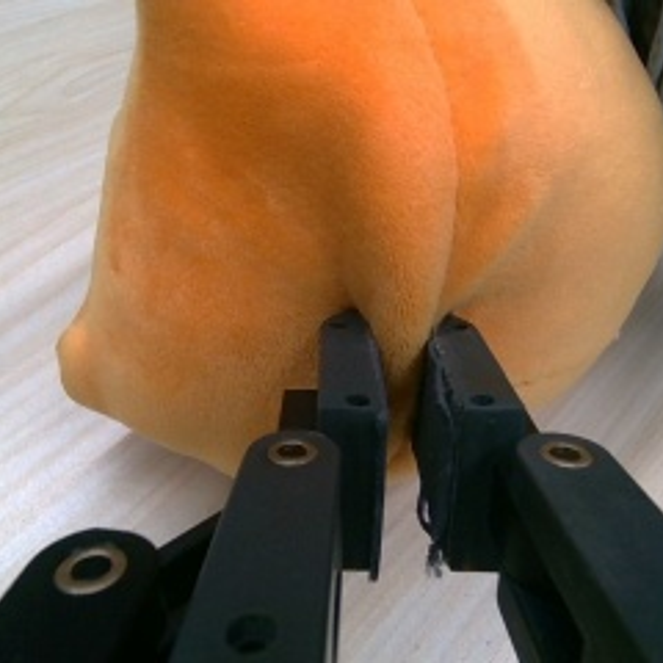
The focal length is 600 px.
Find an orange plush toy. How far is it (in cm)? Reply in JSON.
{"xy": [393, 158], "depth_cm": 8.4}
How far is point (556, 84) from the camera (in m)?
0.109
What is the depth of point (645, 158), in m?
0.107
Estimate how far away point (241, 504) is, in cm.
6.2
